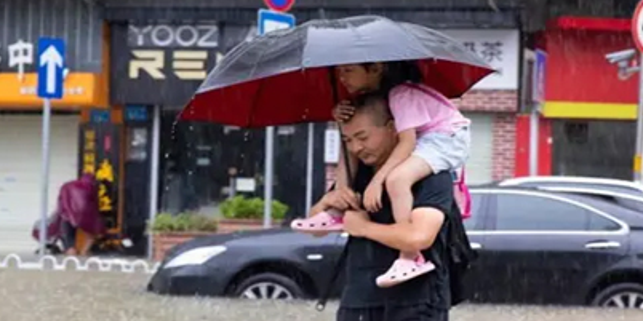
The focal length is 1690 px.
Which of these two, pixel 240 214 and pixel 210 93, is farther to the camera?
pixel 240 214

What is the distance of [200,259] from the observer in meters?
13.9

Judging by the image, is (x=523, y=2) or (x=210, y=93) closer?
(x=210, y=93)

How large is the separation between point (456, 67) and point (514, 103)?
17.9 m

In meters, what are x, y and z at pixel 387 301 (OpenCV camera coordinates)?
(0.24, 0.50, 6.03)

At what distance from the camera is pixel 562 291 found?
13.8m

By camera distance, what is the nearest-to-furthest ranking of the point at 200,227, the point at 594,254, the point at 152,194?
the point at 594,254 < the point at 200,227 < the point at 152,194

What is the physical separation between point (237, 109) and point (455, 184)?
0.94 meters

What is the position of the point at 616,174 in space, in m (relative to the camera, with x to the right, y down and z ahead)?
(4.35, 0.21, 25.10)

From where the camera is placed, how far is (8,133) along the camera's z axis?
24912mm

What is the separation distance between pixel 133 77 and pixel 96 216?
2.18 meters

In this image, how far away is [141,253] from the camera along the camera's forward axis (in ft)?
78.8

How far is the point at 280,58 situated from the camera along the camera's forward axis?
19.5 ft

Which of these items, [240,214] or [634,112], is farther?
[634,112]

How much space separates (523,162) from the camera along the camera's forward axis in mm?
24558

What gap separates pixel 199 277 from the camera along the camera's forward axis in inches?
545

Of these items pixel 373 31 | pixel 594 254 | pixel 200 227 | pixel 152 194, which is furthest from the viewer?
pixel 152 194

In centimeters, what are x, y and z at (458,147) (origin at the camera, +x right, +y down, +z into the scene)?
(48, -5, 599)

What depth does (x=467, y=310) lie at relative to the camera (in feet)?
44.1

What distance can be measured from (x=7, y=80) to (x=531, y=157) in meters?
7.71

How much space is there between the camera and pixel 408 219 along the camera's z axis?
5825 millimetres

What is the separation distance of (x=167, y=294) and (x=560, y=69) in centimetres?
1196

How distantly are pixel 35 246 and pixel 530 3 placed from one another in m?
7.74
